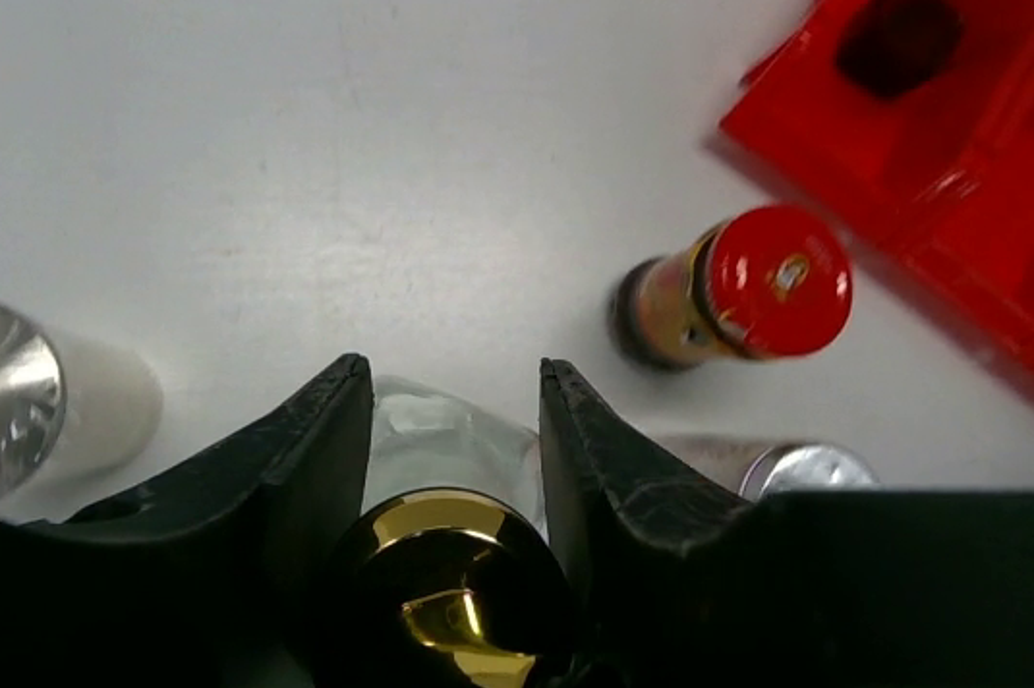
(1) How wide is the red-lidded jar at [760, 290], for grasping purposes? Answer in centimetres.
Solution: Maybe 5.7 cm.
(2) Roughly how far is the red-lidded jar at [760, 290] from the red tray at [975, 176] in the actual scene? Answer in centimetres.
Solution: Roughly 19.7 cm in a straight line.
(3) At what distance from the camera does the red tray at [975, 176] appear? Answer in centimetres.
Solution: Depth: 41.3 cm.
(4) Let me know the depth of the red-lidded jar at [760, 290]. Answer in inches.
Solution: 12.3 in.
